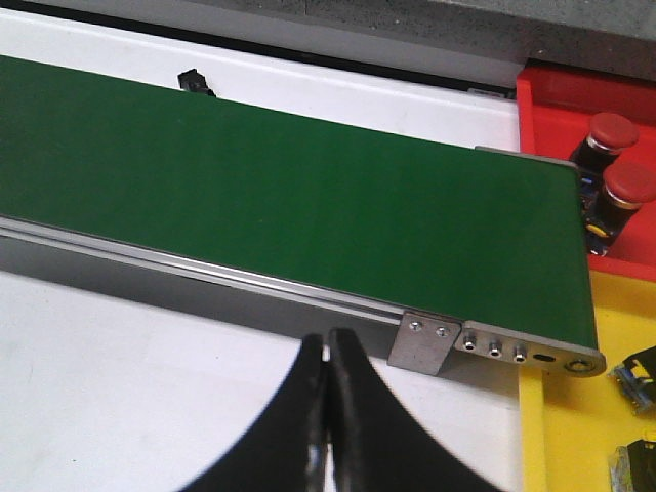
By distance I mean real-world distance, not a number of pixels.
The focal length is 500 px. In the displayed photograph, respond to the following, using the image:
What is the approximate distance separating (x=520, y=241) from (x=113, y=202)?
263 millimetres

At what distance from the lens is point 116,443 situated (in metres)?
0.304

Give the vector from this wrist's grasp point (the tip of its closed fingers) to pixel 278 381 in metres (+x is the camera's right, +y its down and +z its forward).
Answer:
(-0.034, 0.065, 0.216)

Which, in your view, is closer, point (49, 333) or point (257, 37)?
point (49, 333)

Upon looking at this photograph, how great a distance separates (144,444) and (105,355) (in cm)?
6.7

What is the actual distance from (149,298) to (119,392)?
0.207ft

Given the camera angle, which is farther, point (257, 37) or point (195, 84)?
point (257, 37)

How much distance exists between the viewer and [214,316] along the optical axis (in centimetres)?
35.1

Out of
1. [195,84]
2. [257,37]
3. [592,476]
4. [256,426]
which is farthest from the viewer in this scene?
[257,37]

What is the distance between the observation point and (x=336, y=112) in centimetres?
51.1

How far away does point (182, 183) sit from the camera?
340 mm

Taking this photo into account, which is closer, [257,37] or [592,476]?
[592,476]

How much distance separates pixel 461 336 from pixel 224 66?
399 millimetres

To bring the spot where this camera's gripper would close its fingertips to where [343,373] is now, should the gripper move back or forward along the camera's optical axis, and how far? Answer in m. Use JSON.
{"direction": "back", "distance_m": 0.025}

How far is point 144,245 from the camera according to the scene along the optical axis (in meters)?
0.307

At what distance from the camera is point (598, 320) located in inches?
14.64

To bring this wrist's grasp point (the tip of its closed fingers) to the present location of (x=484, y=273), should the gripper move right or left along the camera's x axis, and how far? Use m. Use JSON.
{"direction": "right", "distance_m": 0.095}

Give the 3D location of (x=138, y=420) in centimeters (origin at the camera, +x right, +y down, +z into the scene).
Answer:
(-11.4, 11.5, 31.2)

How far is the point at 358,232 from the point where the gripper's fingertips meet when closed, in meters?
0.211

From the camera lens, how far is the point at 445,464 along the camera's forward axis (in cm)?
6.5

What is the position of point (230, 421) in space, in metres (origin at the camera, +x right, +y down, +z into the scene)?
(-0.059, 0.116, 0.315)

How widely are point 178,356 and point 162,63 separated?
1.134 ft

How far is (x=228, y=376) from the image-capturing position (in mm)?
333

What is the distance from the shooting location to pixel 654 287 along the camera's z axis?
14.24 inches

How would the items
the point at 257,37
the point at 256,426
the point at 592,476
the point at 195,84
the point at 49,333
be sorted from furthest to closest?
1. the point at 257,37
2. the point at 195,84
3. the point at 49,333
4. the point at 592,476
5. the point at 256,426

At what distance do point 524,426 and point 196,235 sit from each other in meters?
0.227

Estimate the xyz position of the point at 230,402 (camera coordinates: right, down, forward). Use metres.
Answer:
(-0.060, 0.107, 0.323)
